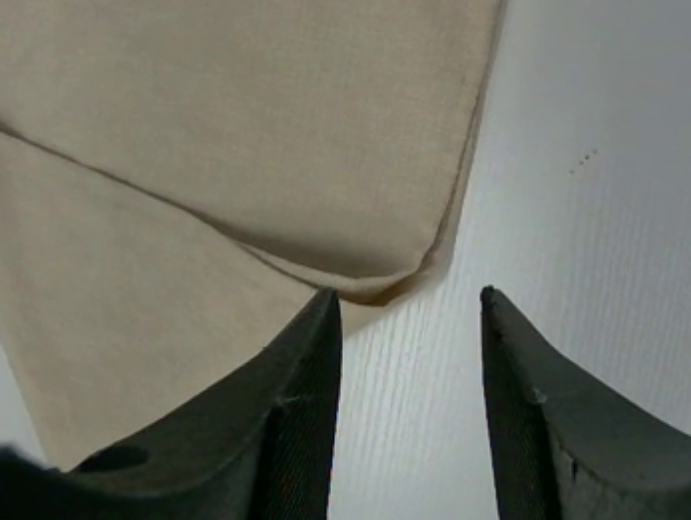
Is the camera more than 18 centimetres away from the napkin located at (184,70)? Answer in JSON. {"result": true}
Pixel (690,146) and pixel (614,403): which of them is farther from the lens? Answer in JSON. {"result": "pixel (690,146)"}
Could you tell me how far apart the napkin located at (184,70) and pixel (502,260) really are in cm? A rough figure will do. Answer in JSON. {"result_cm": 19}
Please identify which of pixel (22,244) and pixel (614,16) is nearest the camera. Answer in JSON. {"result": "pixel (614,16)"}
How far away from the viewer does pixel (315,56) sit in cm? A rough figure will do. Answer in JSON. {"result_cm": 36}
